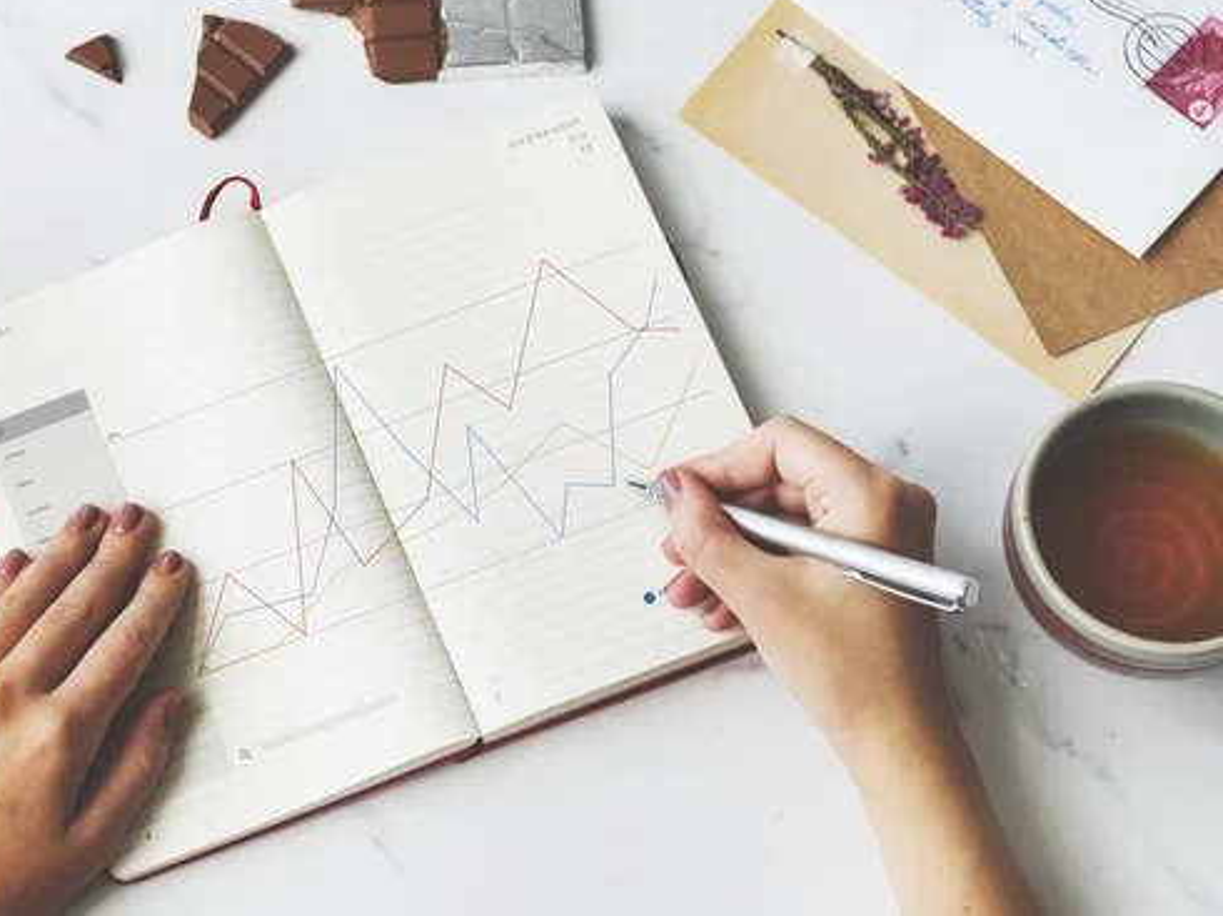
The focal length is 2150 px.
For this image, determine the depth of the silver pen. Tell me briefly.
74.1 centimetres from the camera.

Can you estimate how far the notebook page at (233, 502) is from the open notebook at (365, 458)? Tell me briefly.
About 5.3 centimetres.

Depth of the notebook page at (233, 502) from the viewer? Tell me briefly.
Estimated at 81.9 centimetres.

Using depth, how far is the spot at pixel (882, 420) from the silver pen at (849, 557)? Tell me briefly.
Looks like 11.3 centimetres.

Work out how far the open notebook is from the camera's viewpoint. Answer in a sentence.
The open notebook sits about 82.4 centimetres away.

In this image, is the spot at pixel (882, 420) over 40 centimetres away from the camera?
Yes.

